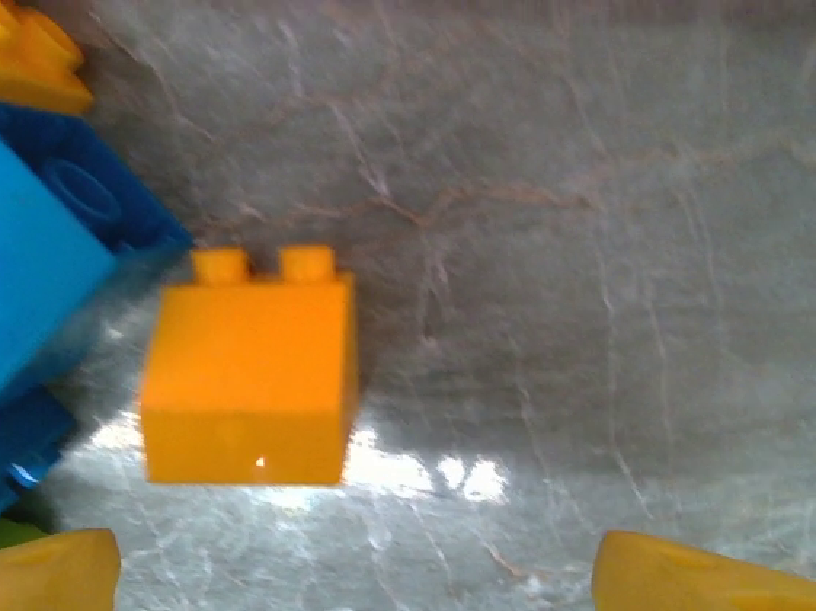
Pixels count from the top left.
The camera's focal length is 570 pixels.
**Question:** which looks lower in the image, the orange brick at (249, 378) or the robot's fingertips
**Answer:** the robot's fingertips

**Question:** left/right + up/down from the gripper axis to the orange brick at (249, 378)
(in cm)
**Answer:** left 1.7 centimetres, up 2.9 centimetres

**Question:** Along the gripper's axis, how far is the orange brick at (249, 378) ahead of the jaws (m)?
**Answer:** 0.008 metres

